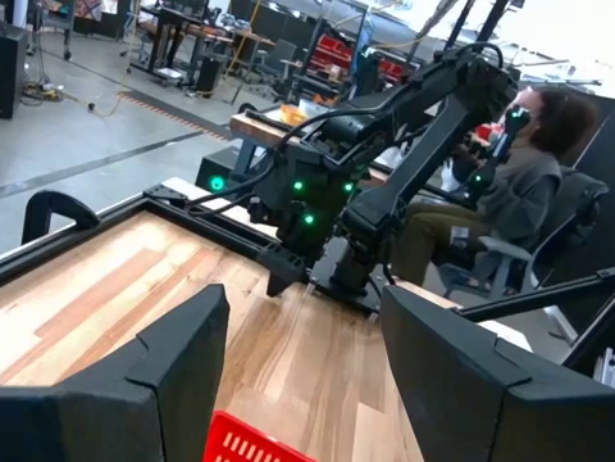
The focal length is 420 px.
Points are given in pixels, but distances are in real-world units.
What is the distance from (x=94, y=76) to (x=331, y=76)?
10.690 ft

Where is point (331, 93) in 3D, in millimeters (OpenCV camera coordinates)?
(162, -975, 2968)

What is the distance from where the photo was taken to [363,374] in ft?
1.77

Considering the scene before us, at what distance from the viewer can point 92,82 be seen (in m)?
4.66

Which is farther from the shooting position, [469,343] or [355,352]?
[355,352]

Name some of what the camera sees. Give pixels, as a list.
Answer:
- person [537, 167]

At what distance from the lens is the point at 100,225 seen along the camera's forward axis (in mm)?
565

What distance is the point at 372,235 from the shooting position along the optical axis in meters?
0.62

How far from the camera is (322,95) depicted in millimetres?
2998

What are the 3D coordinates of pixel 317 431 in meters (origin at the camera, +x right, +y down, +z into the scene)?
(0.009, 0.207, 0.427)

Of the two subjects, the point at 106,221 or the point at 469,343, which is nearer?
the point at 469,343

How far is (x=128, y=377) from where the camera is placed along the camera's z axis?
5.8 centimetres

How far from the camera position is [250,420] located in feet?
1.33

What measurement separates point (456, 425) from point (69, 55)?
20.688 ft

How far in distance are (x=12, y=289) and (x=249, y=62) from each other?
569.1 centimetres

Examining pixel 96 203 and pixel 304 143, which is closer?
pixel 304 143

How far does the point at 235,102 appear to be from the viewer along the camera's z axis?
5739mm

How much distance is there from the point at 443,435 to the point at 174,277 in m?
0.53
